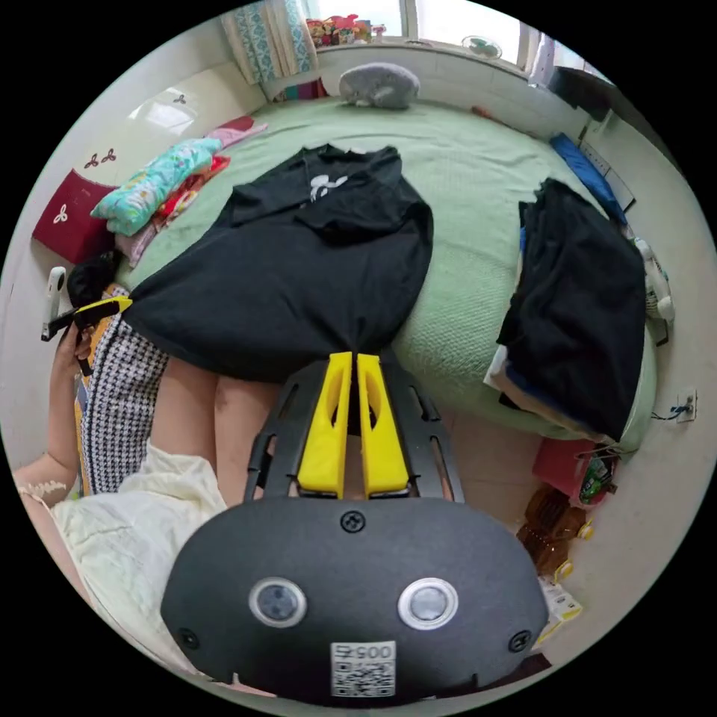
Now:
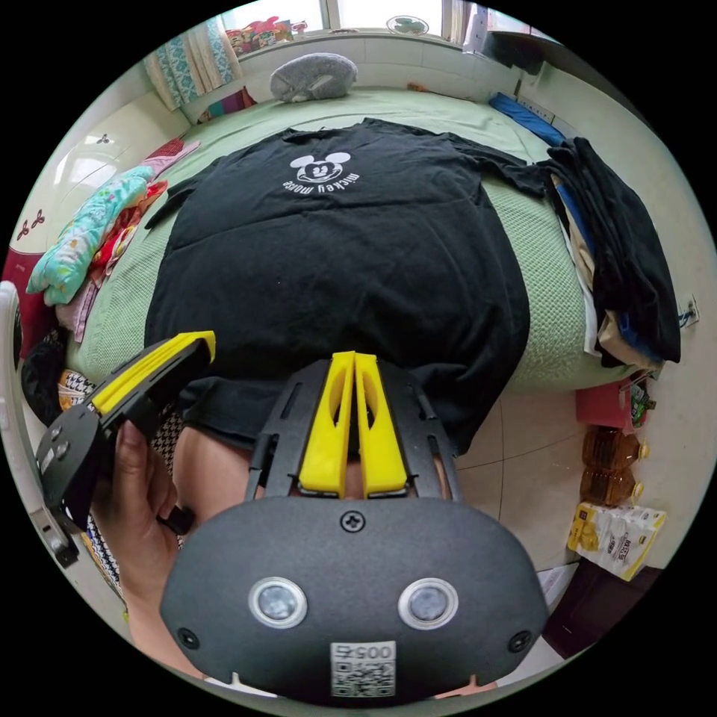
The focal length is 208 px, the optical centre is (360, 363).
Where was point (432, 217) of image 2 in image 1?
[374, 244]
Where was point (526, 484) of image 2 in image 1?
hidden
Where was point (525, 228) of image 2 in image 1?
[463, 262]
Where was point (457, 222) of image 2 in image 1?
[391, 250]
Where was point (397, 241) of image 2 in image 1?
[338, 259]
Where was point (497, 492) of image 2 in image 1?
hidden
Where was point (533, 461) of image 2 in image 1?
[470, 491]
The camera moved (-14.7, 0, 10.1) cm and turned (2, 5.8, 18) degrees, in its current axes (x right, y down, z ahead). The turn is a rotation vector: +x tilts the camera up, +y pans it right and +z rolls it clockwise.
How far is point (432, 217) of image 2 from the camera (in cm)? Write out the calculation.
Same point in image 1: (374, 244)
Lens distortion: too large to triangulate
Depth by eye ≈ 19.7 cm
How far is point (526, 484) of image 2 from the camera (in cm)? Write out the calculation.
Same point in image 1: hidden, so can't triangulate
Depth by eye ≈ 51.2 cm
